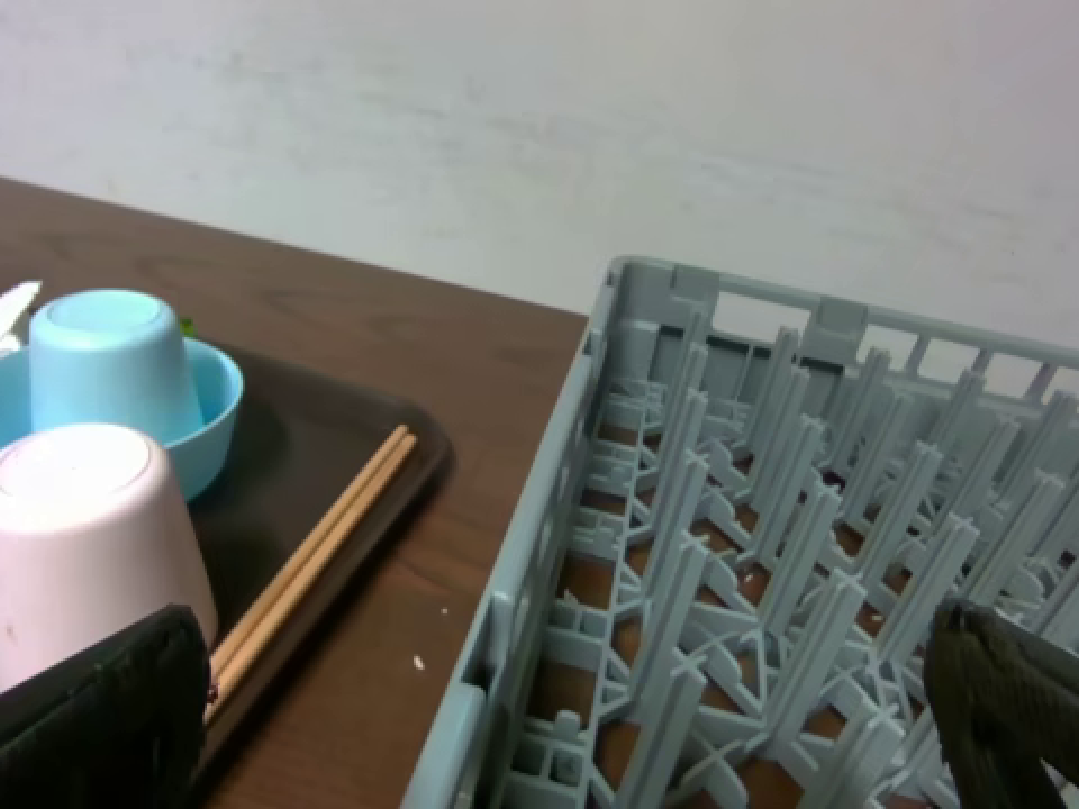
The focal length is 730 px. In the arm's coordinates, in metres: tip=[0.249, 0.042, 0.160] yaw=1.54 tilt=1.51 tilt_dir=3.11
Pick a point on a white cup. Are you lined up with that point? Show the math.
White cup: at (86, 540)
Going straight down, the gripper lands: below the picture
Offset right in the picture ≈ -0.129 m
Offset up in the picture ≈ 0.100 m
Picture right, in the arm's axes = (cos(yaw), sin(yaw)) = (cos(1.54), sin(1.54)) = (0.031, 1.000)
Picture up, in the arm's axes = (-sin(yaw), cos(yaw)) = (-1.000, 0.031)
Move = offset right × picture right + offset up × picture up = -0.129 × (0.031, 1.000) + 0.100 × (-1.000, 0.031) = (-0.104, -0.126) m
Goal = tip + move = (0.249, 0.042) + (-0.104, -0.126) = (0.145, -0.084) m
Length of the move = √((-0.104)² + (-0.126)²) = 0.163 m
Lined up (within 0.02 m)? 0.163 ≥ 0.02, so no
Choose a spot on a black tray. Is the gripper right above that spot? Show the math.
Black tray: at (315, 423)
Going straight down, the gripper lands: below the picture
Offset right in the picture ≈ -0.119 m
Offset up in the picture ≈ 0.292 m
Picture right, in the arm's axes = (cos(yaw), sin(yaw)) = (cos(1.54), sin(1.54)) = (0.031, 1.000)
Picture up, in the arm's axes = (-sin(yaw), cos(yaw)) = (-1.000, 0.031)
Move = offset right × picture right + offset up × picture up = -0.119 × (0.031, 1.000) + 0.292 × (-1.000, 0.031) = (-0.296, -0.110) m
Goal = tip + move = (0.249, 0.042) + (-0.296, -0.110) = (-0.047, -0.068) m
Length of the move = √((-0.296)² + (-0.110)²) = 0.316 m
Lined up (within 0.02 m)? 0.316 ≥ 0.02, so no
